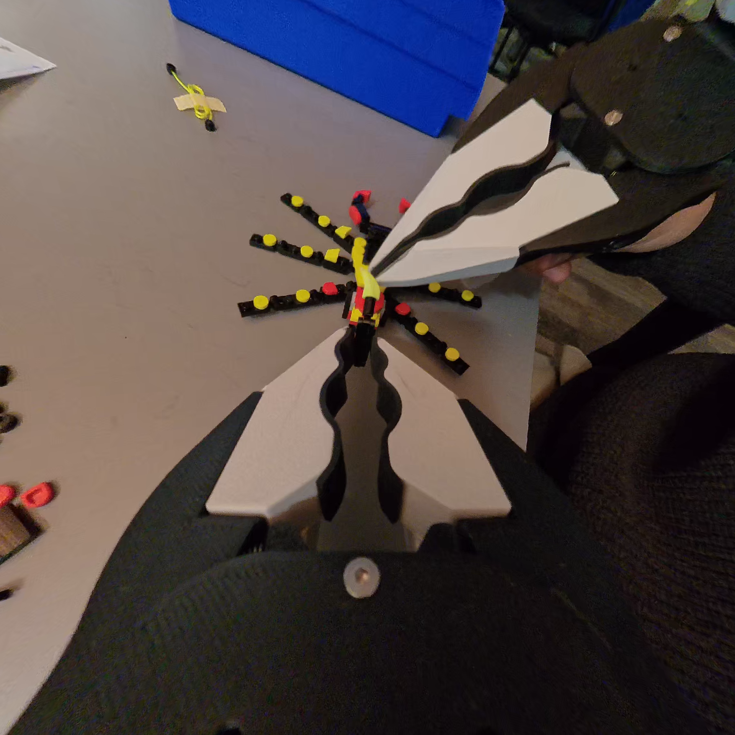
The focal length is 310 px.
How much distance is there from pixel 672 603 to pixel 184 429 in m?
0.231

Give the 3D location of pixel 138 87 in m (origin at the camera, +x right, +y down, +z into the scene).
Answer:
(-0.171, -0.209, 0.231)

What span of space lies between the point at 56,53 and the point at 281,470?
356mm

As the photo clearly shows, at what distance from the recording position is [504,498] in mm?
66

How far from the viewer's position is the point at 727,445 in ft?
0.526

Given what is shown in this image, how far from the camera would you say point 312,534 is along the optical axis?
0.139 m

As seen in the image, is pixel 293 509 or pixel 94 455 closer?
pixel 293 509

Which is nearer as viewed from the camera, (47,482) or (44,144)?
(47,482)

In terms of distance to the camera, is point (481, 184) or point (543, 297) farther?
point (543, 297)

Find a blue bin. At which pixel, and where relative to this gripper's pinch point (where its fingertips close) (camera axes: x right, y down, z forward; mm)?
(358,51), offset (-8, -262, 117)

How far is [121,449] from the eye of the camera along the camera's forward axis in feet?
0.443

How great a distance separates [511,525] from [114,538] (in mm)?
147

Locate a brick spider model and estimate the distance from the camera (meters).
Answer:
(364, 306), 0.147 meters

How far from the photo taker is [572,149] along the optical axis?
144mm

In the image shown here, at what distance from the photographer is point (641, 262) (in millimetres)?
229

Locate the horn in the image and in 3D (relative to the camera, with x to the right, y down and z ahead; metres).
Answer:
(368,284), at (0.000, -0.040, 0.150)

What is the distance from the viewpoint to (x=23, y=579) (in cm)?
11.1

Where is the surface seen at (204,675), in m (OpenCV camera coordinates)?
(-0.021, 0.040, 0.041)

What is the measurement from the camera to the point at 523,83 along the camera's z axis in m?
0.139

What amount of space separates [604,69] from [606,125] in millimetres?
27
